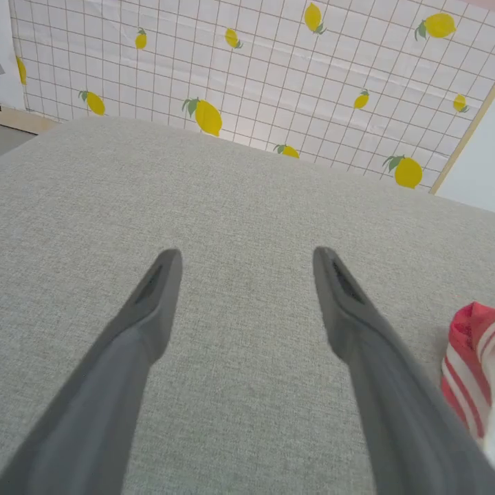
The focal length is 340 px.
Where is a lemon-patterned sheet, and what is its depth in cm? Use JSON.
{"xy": [343, 83], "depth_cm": 82.8}
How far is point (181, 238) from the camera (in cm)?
26.6
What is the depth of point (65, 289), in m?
0.215
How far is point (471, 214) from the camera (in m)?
0.416
